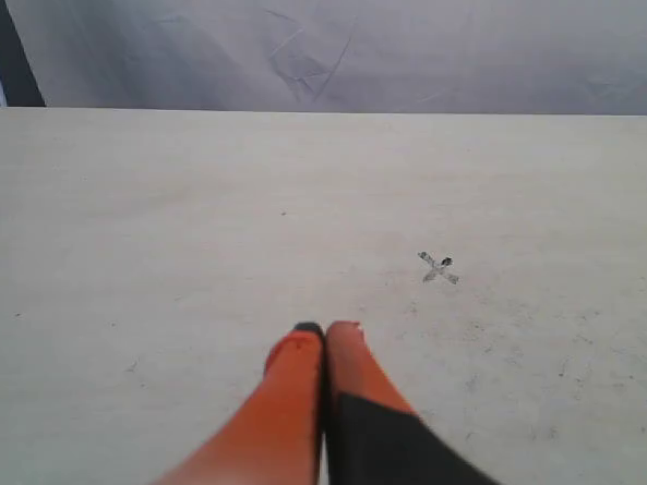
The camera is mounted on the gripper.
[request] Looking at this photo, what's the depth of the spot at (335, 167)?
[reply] 22.5 inches
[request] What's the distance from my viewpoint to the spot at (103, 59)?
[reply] 30.4 inches
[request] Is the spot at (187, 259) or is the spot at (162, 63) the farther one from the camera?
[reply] the spot at (162, 63)
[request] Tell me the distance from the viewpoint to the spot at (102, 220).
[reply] 18.1 inches
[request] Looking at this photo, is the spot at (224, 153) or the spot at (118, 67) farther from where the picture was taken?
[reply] the spot at (118, 67)
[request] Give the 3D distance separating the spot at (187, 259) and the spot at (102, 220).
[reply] 3.7 inches
